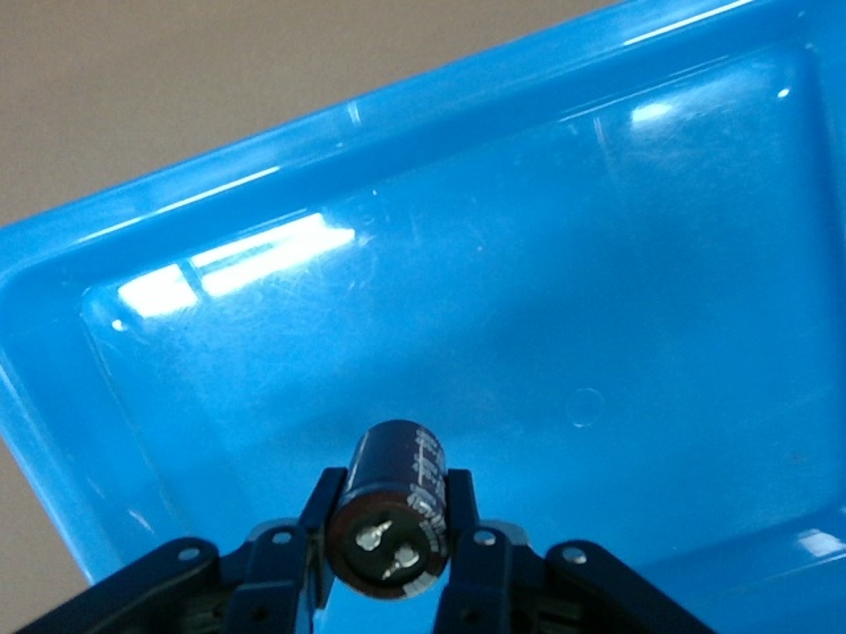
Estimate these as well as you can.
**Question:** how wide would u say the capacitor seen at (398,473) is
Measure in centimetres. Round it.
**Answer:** ~3 centimetres

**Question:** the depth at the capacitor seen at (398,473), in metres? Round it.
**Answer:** ~0.13 metres

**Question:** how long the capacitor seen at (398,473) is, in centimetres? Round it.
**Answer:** ~5 centimetres

